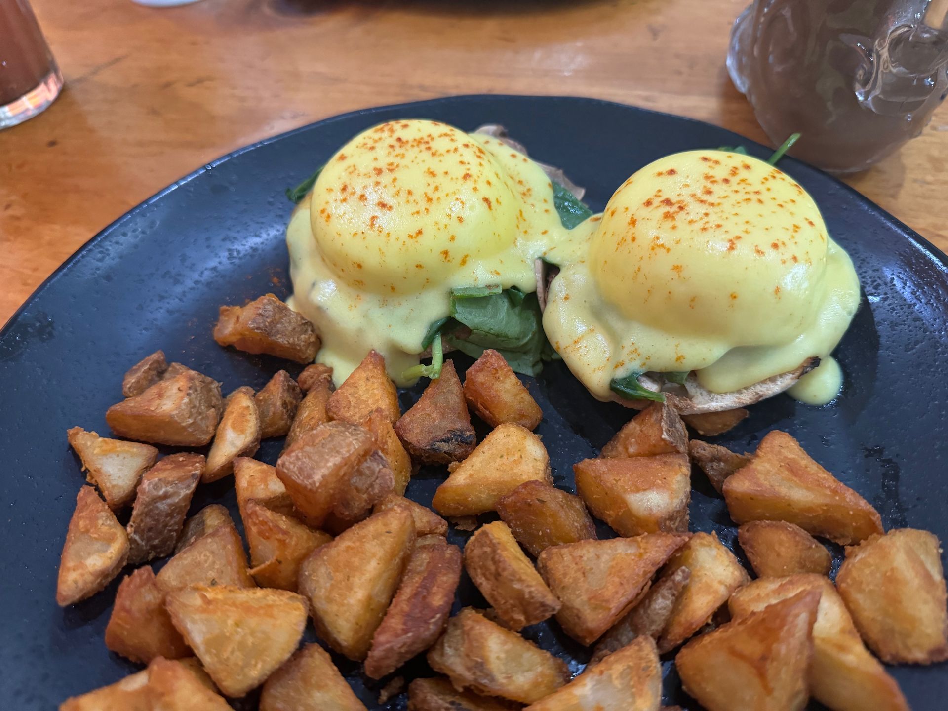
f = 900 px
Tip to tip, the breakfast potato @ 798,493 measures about 4.0 centimetres.
